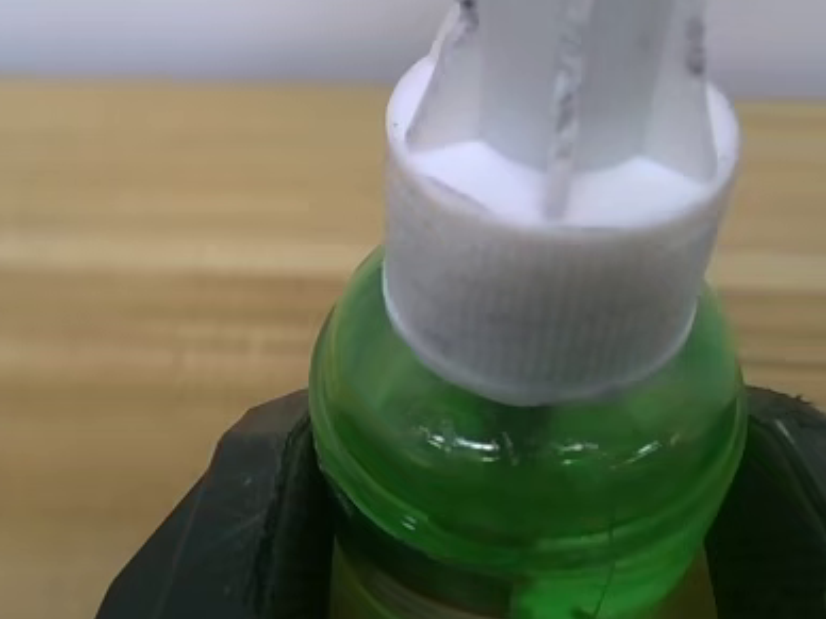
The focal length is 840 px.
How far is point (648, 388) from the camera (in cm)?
6.5
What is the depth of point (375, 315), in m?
0.07
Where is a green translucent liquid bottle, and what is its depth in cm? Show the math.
Position in the image: (514, 532)
Edges: (316, 443), (726, 489)
Size in pixels = √((726 − 316)² + (489 − 443)²) = 413 px
True size ≈ 3.5 cm
Distance = focal length × true size / size in pixels = 840 × 3.5 / 413 = 7.1 cm
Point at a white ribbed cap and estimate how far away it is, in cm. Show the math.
Position in the image: (537, 192)
Edges: (388, 120), (733, 120)
Size in pixels = 733 − 388 = 345 px
True size ≈ 2.3 cm
Distance = focal length × true size / size in pixels = 840 × 2.3 / 345 = 5.6 cm
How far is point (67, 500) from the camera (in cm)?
10.1
